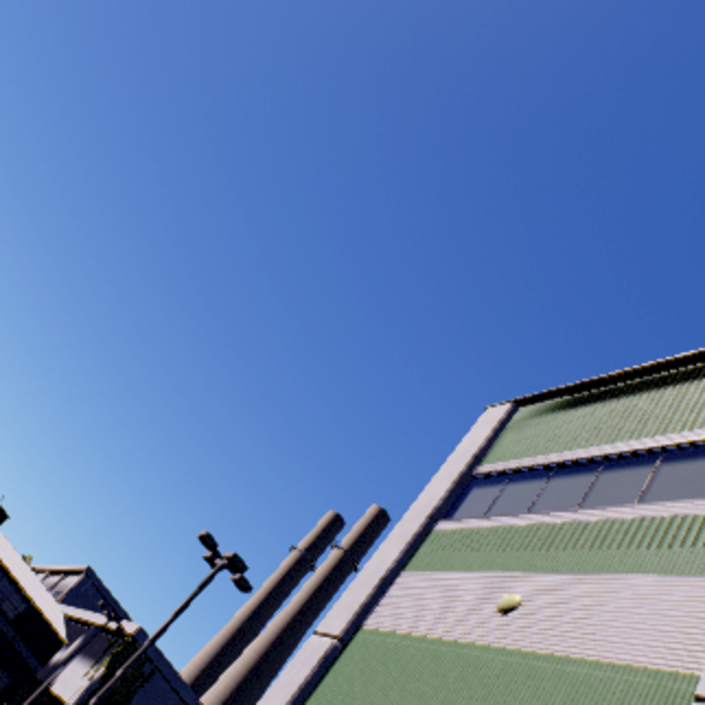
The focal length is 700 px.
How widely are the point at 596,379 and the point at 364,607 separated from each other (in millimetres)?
7041

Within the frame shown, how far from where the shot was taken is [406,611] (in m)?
14.0

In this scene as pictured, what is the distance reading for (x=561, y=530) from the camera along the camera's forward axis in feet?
43.3

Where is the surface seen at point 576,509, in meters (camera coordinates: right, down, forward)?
(3.68, 2.63, 13.47)

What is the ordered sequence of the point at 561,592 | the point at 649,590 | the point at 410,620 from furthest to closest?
the point at 410,620 → the point at 561,592 → the point at 649,590

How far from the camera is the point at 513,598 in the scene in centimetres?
1231

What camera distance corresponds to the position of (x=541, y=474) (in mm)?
15562

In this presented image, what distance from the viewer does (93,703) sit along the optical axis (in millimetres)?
20065

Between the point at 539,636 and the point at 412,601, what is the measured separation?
3.33 metres

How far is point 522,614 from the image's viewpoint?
471 inches

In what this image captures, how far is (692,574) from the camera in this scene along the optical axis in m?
10.6

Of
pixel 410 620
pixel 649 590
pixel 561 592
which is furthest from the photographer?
pixel 410 620

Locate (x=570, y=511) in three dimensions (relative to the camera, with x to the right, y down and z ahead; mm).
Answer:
(3593, 2683, 13542)

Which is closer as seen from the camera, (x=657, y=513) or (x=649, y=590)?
(x=649, y=590)

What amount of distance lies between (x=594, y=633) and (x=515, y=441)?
6.83 meters

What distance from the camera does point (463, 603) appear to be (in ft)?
43.2

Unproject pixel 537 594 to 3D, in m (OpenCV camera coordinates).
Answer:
(2.71, 3.71, 12.15)

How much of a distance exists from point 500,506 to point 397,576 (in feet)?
8.33

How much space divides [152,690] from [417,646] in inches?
1490

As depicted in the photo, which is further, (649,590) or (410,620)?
(410,620)

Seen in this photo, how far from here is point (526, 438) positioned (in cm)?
1702

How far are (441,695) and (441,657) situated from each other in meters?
0.79
